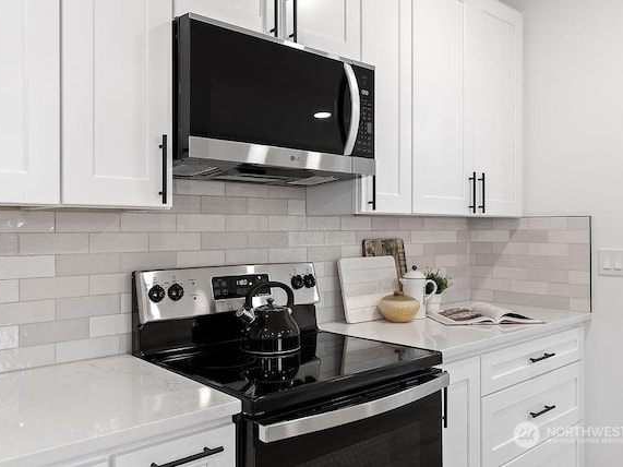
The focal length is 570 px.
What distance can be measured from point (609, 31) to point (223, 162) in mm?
2053

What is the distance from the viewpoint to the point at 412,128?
7.53 ft

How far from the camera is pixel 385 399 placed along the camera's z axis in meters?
1.56

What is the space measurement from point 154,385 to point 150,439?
0.83 ft

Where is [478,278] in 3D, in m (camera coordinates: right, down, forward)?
(0.91, 0.25, 3.12)

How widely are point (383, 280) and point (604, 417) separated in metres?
1.23

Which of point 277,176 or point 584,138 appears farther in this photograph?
point 584,138

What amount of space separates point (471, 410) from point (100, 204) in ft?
4.75

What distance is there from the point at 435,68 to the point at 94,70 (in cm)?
149

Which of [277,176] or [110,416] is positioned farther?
[277,176]

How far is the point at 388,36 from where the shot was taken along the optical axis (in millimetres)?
2199

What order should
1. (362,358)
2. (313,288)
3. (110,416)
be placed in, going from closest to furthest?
(110,416), (362,358), (313,288)

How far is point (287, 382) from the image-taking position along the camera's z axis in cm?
145

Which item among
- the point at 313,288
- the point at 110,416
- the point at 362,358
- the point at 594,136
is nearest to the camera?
the point at 110,416

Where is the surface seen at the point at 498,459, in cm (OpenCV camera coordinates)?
(70, 85, 216)

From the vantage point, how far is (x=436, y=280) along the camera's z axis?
2.65 m

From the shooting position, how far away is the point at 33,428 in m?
1.11

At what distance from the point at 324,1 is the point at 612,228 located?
1.68 m

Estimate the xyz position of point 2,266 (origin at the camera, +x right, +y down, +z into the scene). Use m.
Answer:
(-0.85, 0.09, 1.54)

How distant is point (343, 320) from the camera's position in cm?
242

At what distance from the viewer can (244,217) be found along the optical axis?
2.11 m

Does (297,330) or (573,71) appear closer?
(297,330)

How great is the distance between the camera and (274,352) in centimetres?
176
